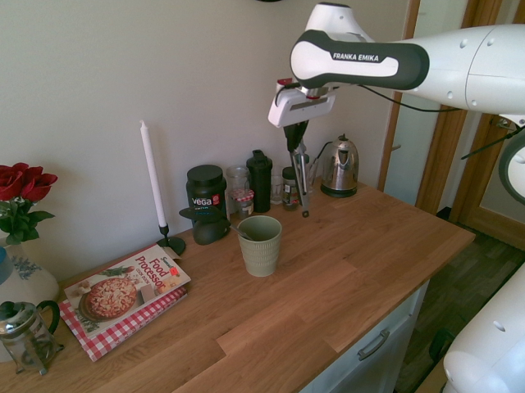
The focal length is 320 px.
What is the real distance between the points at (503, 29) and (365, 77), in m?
0.17
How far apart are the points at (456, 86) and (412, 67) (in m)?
0.06
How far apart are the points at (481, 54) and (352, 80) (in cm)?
17.5
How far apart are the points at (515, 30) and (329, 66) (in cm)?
24.8
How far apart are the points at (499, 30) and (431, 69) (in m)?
0.08
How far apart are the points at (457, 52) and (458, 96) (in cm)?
5.7
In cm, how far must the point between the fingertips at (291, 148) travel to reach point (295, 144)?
2.4
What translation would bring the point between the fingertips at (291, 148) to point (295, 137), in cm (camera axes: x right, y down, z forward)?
0.7, -2.1, -4.0
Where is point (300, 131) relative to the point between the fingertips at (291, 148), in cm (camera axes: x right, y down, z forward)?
1.9, -3.8, -4.4
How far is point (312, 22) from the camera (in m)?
0.65
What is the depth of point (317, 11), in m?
0.64
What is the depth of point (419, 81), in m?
0.46
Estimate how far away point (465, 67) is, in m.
0.43
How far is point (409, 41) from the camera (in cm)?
46.9
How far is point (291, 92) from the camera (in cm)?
72.3
